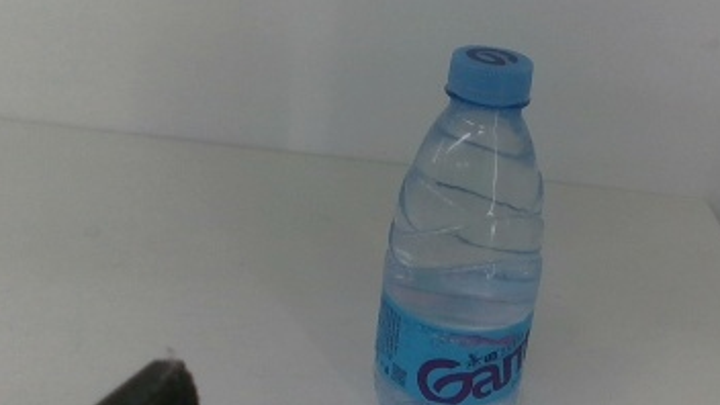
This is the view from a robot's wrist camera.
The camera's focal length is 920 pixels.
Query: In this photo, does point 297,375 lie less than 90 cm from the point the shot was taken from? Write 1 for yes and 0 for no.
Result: 1
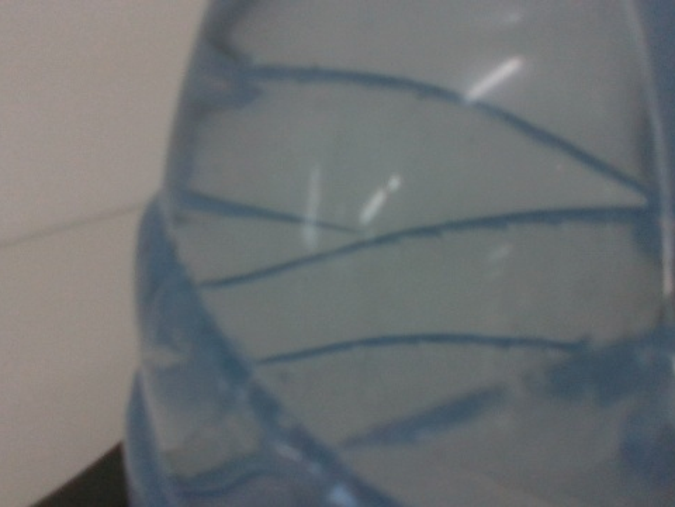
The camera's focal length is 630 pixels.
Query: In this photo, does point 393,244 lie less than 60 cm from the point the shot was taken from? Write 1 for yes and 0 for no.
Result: 1
